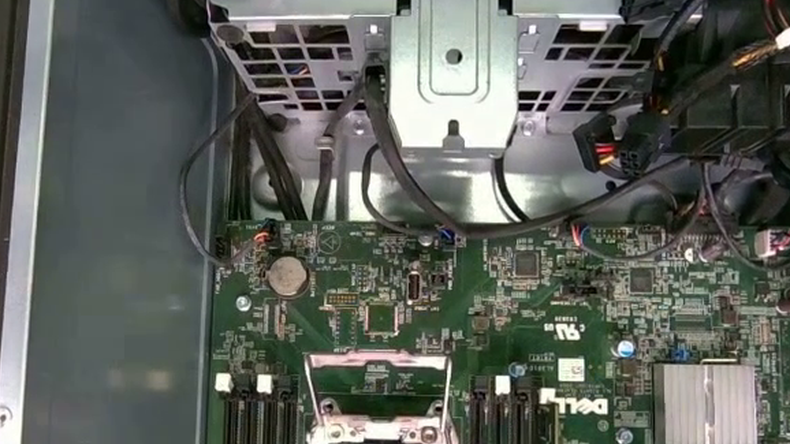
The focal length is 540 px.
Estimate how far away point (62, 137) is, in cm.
14.8
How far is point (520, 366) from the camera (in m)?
0.265
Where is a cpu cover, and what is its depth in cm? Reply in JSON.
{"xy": [376, 377], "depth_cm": 27.6}
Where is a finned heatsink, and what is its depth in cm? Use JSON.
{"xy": [704, 406], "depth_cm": 25.7}
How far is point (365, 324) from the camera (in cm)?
27.8
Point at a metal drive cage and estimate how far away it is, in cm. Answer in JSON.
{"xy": [454, 68], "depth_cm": 20.3}
